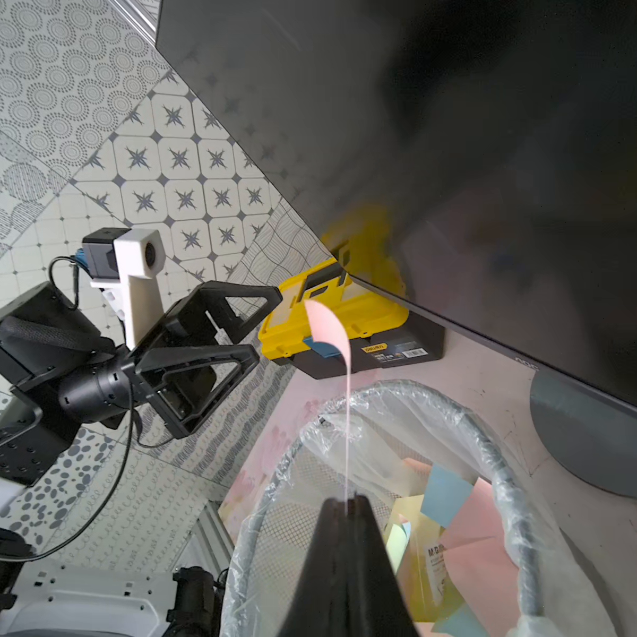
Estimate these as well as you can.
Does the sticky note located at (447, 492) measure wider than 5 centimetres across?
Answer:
Nope
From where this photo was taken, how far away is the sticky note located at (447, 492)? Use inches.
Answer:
Its depth is about 13.1 inches.
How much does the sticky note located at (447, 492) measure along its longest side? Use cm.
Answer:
About 4.7 centimetres, I think.
